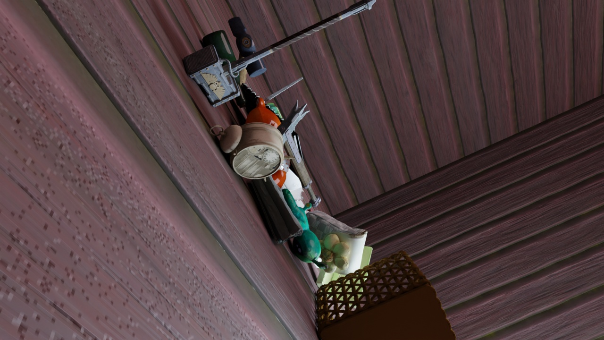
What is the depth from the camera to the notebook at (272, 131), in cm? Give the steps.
Edge pixels: (245, 84), (245, 178)
Real size across the line of sight ≈ 22.1 cm
Size in the image = 178 − 84 = 94 px
Focal length ≈ 430 px
Depth = focal length × real size / size in the image = 430 × 22.1 / 94 = 101.1 cm
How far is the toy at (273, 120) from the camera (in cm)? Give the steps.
Edge pixels: (249, 112), (283, 184)
Real size across the line of sight ≈ 16.8 cm
Size in the image = √((283 − 249)² + (184 − 112)²) = 80 px
Depth = focal length × real size / size in the image = 430 × 16.8 / 80 = 90.3 cm
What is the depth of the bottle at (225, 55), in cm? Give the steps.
Edge pixels: (203, 36), (244, 105)
Real size across the line of sight ≈ 18.2 cm
Size in the image = √((244 − 203)² + (105 − 36)²) = 80 px
Depth = focal length × real size / size in the image = 430 × 18.2 / 80 = 97.8 cm
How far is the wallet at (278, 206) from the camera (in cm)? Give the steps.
Edge pixels: (260, 178), (289, 239)
Real size across the line of sight ≈ 12.1 cm
Size in the image = √((289 − 260)² + (239 − 178)²) = 68 px
Depth = focal length × real size / size in the image = 430 × 12.1 / 68 = 76.5 cm
